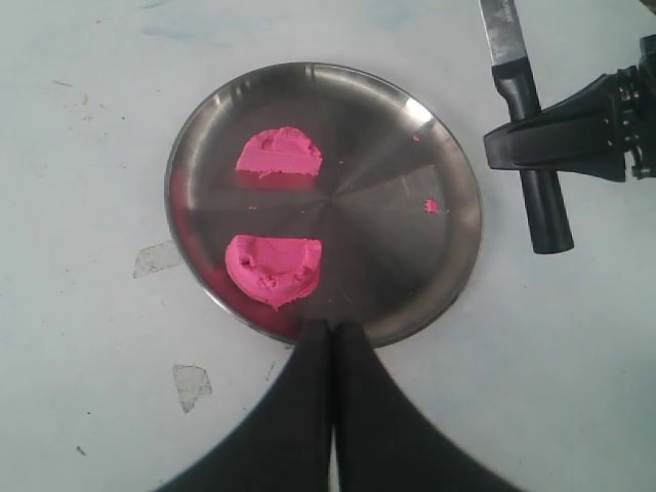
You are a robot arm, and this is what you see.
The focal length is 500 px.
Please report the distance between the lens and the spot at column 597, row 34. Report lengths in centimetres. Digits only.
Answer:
60.8
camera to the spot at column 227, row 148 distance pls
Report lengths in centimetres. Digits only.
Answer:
42.4
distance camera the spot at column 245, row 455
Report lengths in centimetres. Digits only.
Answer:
6.6
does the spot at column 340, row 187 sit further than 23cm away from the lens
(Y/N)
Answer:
Y
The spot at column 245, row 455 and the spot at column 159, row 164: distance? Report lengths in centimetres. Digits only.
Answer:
36.9
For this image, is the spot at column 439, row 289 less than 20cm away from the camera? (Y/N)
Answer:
N
